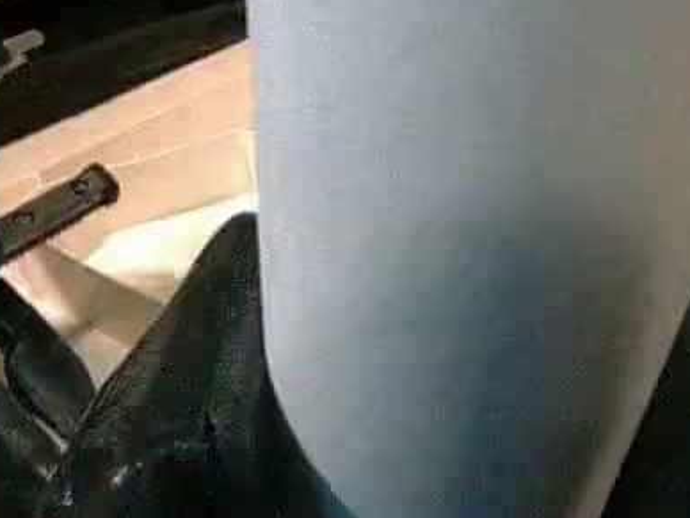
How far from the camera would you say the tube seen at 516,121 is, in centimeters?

4.6 centimeters

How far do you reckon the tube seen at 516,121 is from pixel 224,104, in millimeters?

414 millimeters

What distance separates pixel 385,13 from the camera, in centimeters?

4.5 centimeters

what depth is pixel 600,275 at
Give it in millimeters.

54 millimeters

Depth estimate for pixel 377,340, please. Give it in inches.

2.3 inches

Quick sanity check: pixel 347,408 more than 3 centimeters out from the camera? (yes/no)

yes

